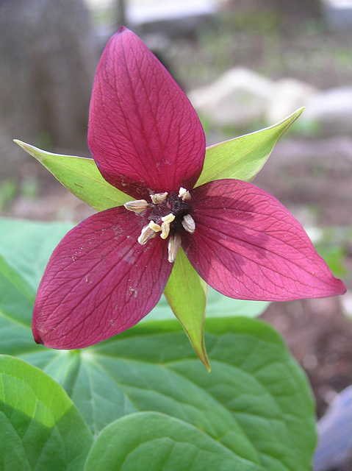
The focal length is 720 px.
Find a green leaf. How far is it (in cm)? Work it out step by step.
Pixel: (192, 394)
Edges: (18, 352), (314, 410)
Size in pixels = sqrt((314 - 18)**2 + (410 - 352)**2) = 302 px
Real size ~ 8.1 cm
Depth = focal length * real size / size in pixels = 720 * 8.1 / 302 = 19.3 cm
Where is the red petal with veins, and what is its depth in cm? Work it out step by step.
Pixel: (142, 123)
Edges: (115, 34), (164, 190)
Size in pixels = sqrt((164 - 115)**2 + (190 - 34)**2) = 164 px
Real size ~ 3.4 cm
Depth = focal length * real size / size in pixels = 720 * 3.4 / 164 = 14.9 cm
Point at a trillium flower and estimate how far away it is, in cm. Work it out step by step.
Pixel: (164, 215)
Edges: (109, 40), (191, 314)
Size in pixels = sqrt((191 - 109)**2 + (314 - 40)**2) = 286 px
Real size ~ 6.0 cm
Depth = focal length * real size / size in pixels = 720 * 6.0 / 286 = 15.1 cm
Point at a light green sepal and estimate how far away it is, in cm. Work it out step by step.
Pixel: (189, 302)
Edges: (178, 250), (208, 369)
Size in pixels = sqrt((208 - 178)**2 + (369 - 250)**2) = 123 px
Real size ~ 2.7 cm
Depth = focal length * real size / size in pixels = 720 * 2.7 / 123 = 15.8 cm
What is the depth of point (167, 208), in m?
0.161
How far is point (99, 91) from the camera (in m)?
0.144
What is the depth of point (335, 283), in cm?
13.9
